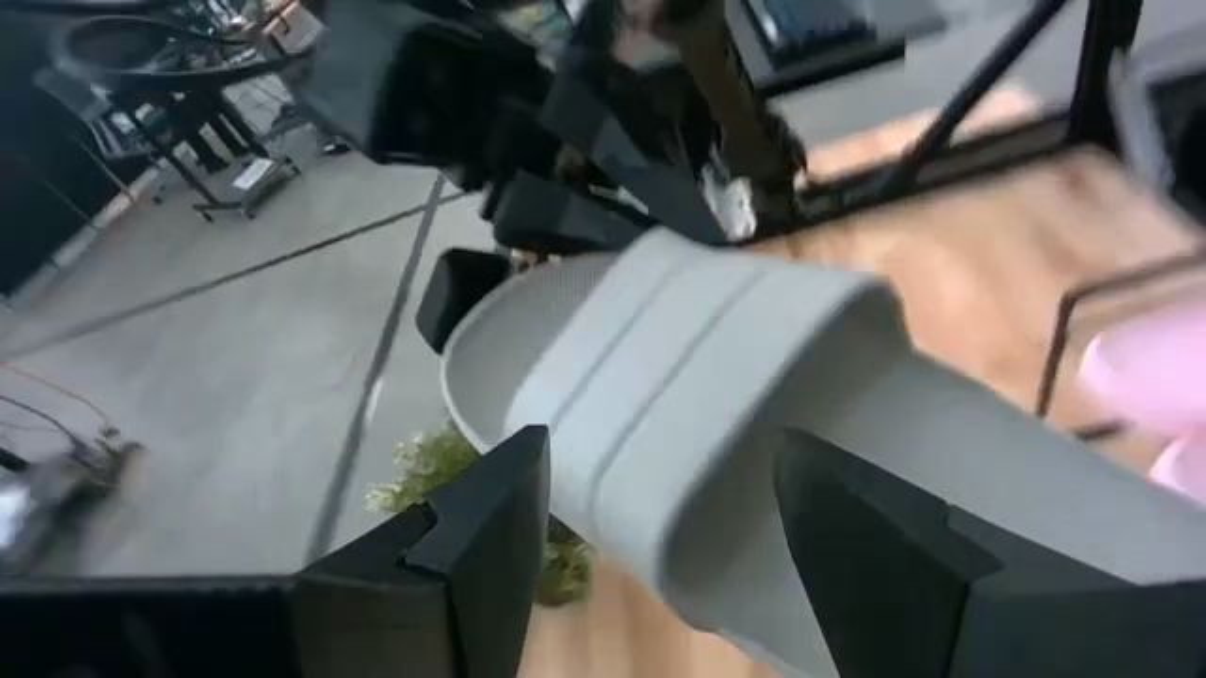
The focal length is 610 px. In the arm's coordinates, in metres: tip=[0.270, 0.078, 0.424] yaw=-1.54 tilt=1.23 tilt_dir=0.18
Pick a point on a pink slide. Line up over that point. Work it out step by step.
Pink slide: at (1144, 356)
Where the gripper would land: (744, 590)
Offset right in the image ~ 0.240 m
Offset up in the image ~ 0.218 m
Image right, in the arm's axes = (cos(yaw), sin(yaw)) = (cos(-1.54), sin(-1.54)) = (0.031, -1.000)
Image up, in the arm's axes = (-sin(yaw), cos(yaw)) = (1.000, 0.031)
Move = offset right * image right + offset up * image up = 0.240 * (0.031, -1.000) + 0.218 * (1.000, 0.031) = (0.225, -0.233) m
New position = tip + move = (0.270, 0.078) + (0.225, -0.233) = (0.495, -0.155) m
Length of the move = sqrt(0.225**2 + (-0.233)**2) = 0.324 m
Lined up before the move (within 0.02 m)? 0.324 >= 0.02, so no
